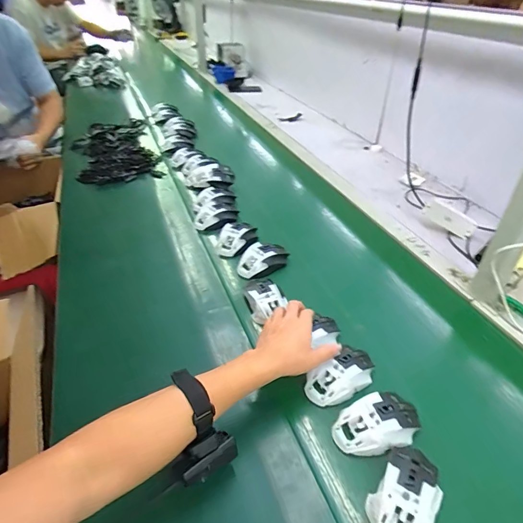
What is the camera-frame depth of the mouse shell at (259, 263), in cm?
76.1
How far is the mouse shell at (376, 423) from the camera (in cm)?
48.4
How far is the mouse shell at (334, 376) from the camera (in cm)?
54.1
